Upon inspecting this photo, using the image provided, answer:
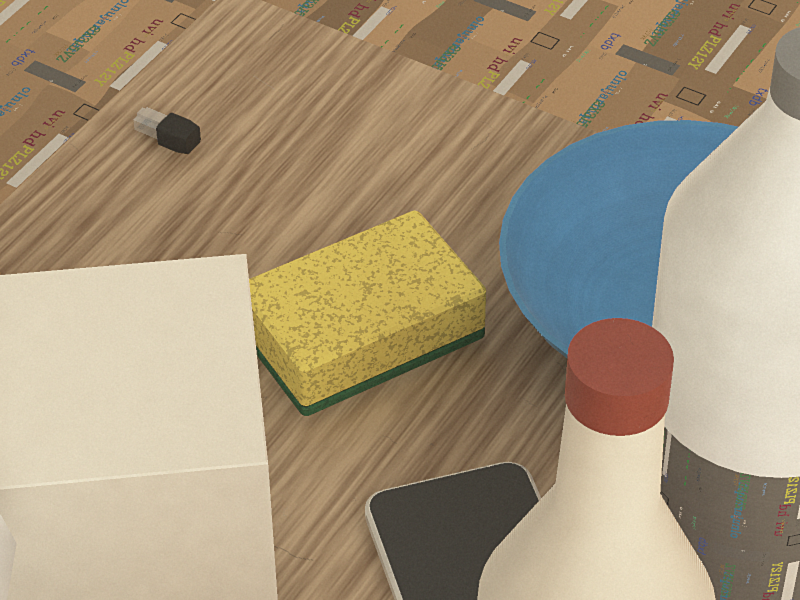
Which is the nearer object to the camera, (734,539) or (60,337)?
(734,539)

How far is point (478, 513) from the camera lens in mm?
977

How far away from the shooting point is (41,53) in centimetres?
217.2

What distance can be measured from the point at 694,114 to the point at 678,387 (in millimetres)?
1338

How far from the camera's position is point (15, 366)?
920mm

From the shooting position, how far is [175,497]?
0.893 meters

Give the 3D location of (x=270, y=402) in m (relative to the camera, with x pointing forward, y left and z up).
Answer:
(1.033, 0.059, -0.046)

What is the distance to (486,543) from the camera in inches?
38.03

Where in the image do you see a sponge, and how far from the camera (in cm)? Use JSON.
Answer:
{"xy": [364, 312], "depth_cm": 102.6}

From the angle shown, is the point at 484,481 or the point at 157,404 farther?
the point at 484,481

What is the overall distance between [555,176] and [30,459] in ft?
1.036

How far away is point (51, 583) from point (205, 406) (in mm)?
98

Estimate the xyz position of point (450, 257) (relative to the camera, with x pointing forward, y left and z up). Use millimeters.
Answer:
(1050, -23, 20)

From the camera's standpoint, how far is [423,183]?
44.61 inches

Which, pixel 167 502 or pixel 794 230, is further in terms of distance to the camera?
pixel 167 502

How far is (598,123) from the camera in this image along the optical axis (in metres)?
2.099

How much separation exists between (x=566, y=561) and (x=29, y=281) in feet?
1.142

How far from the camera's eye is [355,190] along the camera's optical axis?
113.0 cm
